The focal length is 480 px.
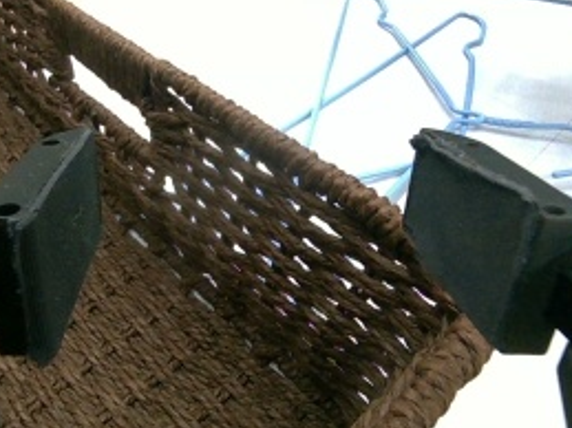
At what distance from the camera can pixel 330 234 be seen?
0.159 m

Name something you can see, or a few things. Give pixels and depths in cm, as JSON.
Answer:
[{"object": "brown wicker basket", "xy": [241, 212], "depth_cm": 18.7}]

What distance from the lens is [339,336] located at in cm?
17.8

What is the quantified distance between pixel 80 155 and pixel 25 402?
0.154 metres

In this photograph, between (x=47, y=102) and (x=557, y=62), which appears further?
(x=557, y=62)

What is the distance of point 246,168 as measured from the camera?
176 millimetres

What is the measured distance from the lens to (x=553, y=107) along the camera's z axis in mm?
404

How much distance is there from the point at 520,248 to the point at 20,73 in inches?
12.06

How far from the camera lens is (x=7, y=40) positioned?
0.917 feet

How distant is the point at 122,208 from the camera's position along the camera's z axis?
0.267 meters

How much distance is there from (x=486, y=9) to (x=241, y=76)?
11.27 inches

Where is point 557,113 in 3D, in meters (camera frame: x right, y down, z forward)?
(0.208, -0.078, 0.398)

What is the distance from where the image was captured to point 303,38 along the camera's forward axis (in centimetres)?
43.4

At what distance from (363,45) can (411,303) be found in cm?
34.2

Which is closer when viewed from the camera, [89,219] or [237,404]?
[89,219]

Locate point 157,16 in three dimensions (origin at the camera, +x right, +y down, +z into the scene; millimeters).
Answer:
(-120, -185, 432)

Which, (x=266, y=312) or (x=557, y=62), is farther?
(x=557, y=62)

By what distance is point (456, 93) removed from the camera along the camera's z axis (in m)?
0.403
